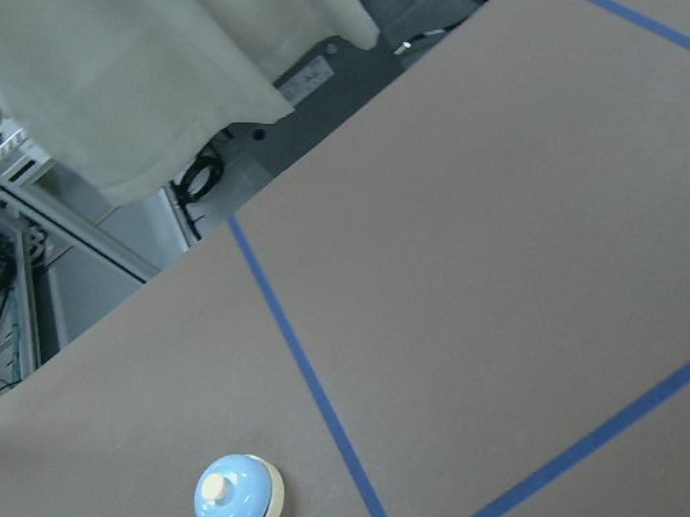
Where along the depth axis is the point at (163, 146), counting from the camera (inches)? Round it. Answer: 48 in.
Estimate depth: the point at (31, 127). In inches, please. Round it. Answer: 43 in.
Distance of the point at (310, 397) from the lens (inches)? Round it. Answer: 20 in.
